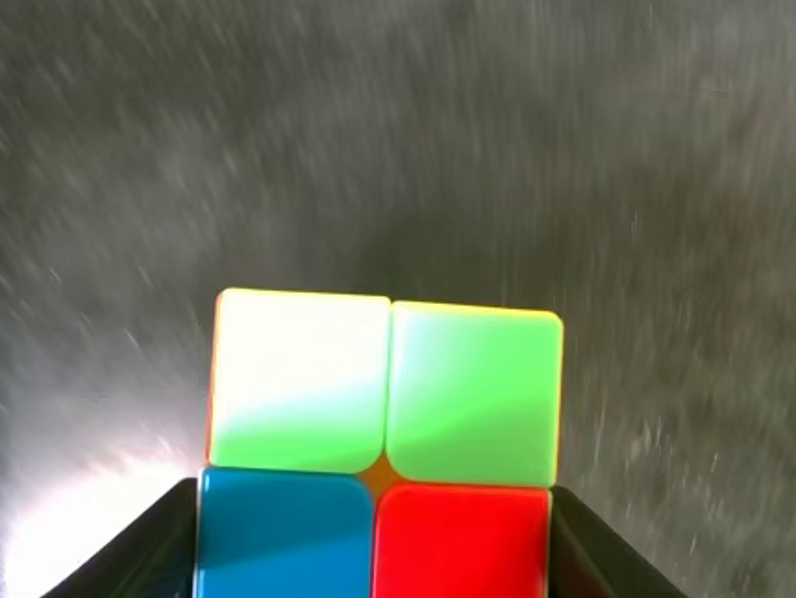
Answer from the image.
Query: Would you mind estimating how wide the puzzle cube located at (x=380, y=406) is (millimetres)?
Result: 24 mm
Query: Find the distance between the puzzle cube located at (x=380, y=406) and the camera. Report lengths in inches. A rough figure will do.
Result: 3 in
